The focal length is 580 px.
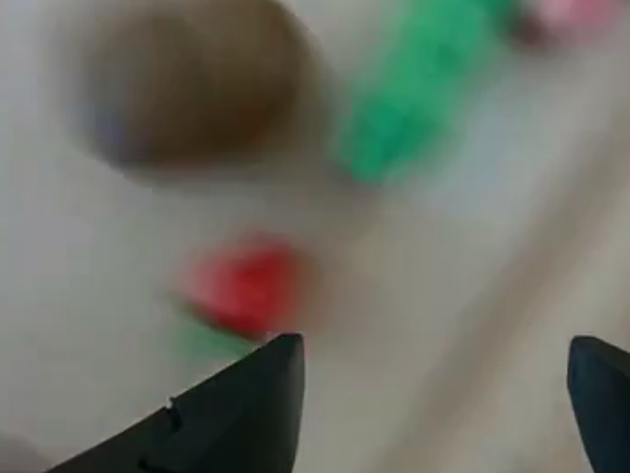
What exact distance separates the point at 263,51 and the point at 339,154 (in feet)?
0.14

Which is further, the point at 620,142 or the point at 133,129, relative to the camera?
the point at 620,142

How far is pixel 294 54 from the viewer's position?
0.650 feet

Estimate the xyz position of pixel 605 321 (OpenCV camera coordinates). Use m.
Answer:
(0.118, 0.034, 0.222)

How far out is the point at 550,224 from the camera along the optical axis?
0.22 metres

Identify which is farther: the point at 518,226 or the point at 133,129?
the point at 518,226

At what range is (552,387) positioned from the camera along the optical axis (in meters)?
0.22

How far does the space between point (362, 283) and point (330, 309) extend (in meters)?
0.01

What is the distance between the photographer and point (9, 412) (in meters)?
0.21

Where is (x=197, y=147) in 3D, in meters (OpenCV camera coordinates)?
(-0.034, -0.026, 0.177)

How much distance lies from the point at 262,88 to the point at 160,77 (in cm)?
3.3

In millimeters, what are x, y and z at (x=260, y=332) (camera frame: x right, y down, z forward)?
(-19, 34, 206)

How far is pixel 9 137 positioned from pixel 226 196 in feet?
0.23

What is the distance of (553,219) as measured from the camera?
217mm

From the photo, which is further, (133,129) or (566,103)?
(566,103)

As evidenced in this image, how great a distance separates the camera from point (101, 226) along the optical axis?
204mm

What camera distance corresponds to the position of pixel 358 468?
218 millimetres

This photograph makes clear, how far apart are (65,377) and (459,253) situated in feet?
0.48

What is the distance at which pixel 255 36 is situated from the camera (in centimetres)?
18.6

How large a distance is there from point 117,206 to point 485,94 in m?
0.14

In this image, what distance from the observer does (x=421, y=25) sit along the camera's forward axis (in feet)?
0.67
